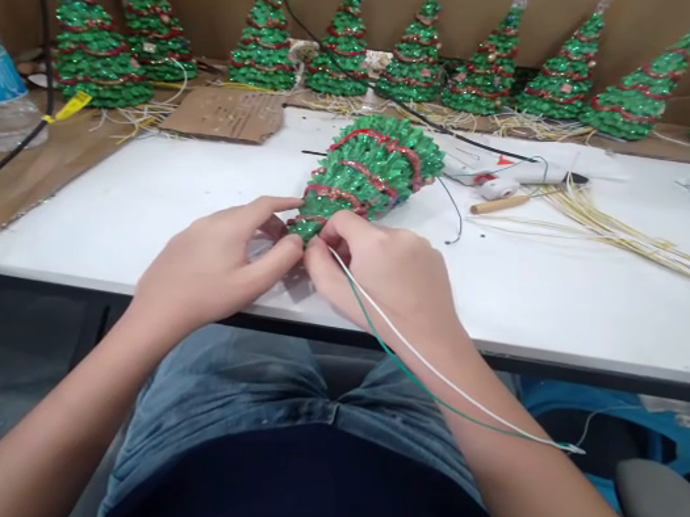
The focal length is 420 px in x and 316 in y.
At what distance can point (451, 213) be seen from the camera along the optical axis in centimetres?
37.7

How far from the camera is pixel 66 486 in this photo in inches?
9.46

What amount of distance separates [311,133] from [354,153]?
0.193 m

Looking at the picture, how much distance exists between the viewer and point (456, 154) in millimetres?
427

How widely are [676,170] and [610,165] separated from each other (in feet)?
0.264

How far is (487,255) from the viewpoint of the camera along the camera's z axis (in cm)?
33.5

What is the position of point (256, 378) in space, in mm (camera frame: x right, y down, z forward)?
(-97, 169, 467)

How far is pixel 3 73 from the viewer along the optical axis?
12.14 inches

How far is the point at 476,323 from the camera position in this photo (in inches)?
11.16

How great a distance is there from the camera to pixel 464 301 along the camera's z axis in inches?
11.71

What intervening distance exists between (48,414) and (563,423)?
0.967m

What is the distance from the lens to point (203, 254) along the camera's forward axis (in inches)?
9.42

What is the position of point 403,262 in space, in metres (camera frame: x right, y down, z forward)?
(0.032, 0.002, 0.232)

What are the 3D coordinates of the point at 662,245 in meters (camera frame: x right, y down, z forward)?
(0.269, -0.017, 0.359)

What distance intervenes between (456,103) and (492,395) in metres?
0.530

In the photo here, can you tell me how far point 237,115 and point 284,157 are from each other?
0.374 feet

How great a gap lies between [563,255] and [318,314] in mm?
216

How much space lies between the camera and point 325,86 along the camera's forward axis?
1.877 feet
